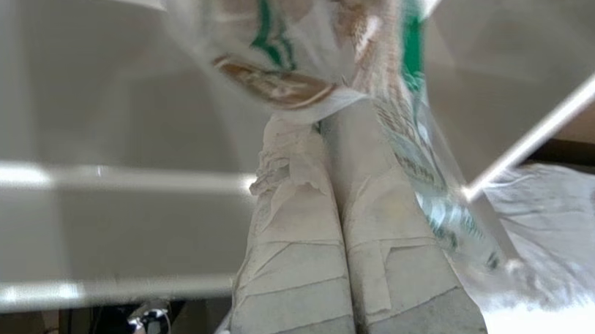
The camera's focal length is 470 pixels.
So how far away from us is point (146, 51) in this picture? 0.311 metres.
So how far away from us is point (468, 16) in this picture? 0.375 metres.
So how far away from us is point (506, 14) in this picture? 0.340 metres.
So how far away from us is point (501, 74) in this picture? 0.343 metres.
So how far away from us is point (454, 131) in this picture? 0.383 metres.
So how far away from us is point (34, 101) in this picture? 0.256 metres.
